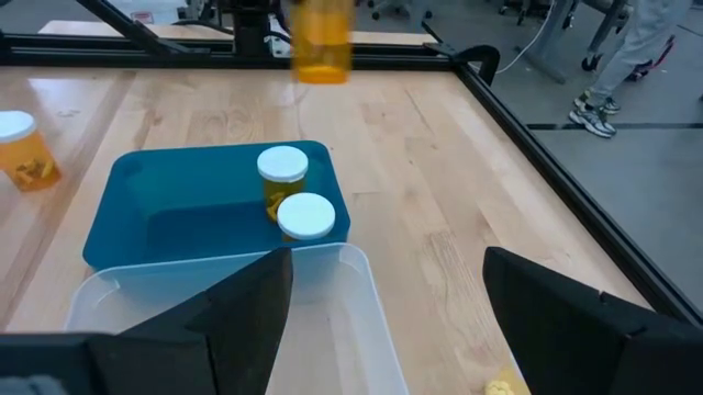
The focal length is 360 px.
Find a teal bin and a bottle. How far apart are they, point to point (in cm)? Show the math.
Teal bin: pixel (181, 209), depth: about 35.5 cm
Bottle: pixel (323, 17), depth: about 22.0 cm
Gap in the image plane: about 19.7 cm
Depth gap = 35.5 - 22.0 = 13.5 cm
Total distance = sqrt(gap in the image plane^2 + depth gap^2) = sqrt(19.7^2 + 13.5^2) = 23.9 cm
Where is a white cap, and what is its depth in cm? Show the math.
Pixel: (305, 210)
Edges: (277, 216), (334, 216)
Size in pixels = 334 - 277 = 57 px
Actual size: about 4.4 cm
Depth = focal length * actual size / size in pixels = 360 * 4.4 / 57 = 27.8 cm
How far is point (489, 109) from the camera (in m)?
0.562
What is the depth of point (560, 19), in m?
2.739
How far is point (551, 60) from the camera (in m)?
3.065
